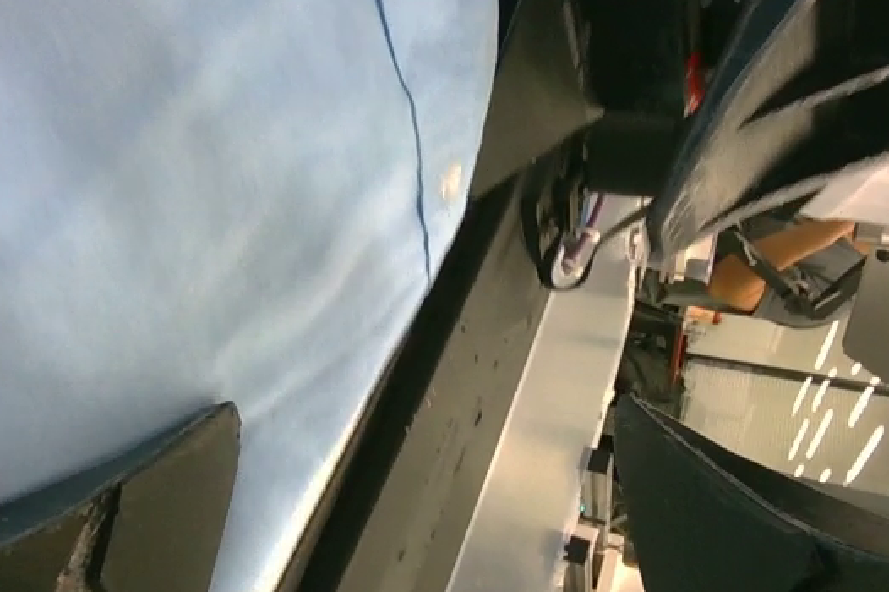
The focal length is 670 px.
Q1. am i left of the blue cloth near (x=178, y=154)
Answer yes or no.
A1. No

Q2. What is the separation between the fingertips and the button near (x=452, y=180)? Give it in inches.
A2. Looks like 2.6 inches.

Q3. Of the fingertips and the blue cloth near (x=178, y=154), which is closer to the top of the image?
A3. The blue cloth near (x=178, y=154) is closer to the top edge than the fingertips.

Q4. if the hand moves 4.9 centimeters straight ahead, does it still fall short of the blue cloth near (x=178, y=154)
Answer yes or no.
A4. No

